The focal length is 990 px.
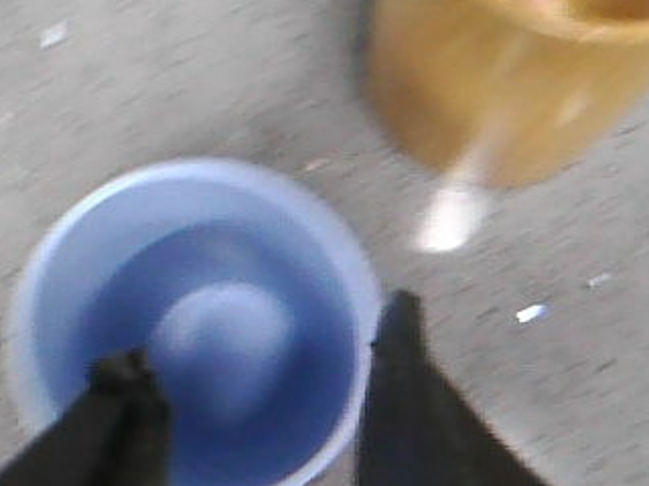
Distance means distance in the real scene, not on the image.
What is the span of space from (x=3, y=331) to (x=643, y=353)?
202 millimetres

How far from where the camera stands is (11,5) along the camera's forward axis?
335 mm

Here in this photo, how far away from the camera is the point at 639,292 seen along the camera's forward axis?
323 mm

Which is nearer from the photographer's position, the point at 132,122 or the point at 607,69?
the point at 607,69

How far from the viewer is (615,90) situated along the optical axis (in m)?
0.230

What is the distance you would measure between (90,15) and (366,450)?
25.1 cm

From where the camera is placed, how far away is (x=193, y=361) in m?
0.305

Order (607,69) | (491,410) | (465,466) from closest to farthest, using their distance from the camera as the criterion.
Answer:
(465,466) < (607,69) < (491,410)

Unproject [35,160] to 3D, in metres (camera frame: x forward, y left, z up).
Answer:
(0.325, 0.096, 0.027)

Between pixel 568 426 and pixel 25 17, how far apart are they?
8.78 inches

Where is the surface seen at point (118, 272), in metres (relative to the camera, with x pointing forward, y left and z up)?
(0.256, 0.053, -0.008)

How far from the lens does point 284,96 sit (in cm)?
33.1

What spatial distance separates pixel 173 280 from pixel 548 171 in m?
0.119

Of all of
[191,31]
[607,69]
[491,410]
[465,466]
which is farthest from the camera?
[191,31]

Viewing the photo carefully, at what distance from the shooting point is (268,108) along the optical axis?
13.00 inches

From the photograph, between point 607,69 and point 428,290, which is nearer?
point 607,69

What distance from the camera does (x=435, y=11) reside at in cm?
22.2

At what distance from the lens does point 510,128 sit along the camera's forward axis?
26.1 centimetres

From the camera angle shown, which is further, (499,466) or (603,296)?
(603,296)

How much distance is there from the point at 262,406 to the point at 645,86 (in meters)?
0.141

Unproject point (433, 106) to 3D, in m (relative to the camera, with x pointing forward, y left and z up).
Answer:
(0.272, -0.030, 0.038)

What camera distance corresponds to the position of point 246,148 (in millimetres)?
328
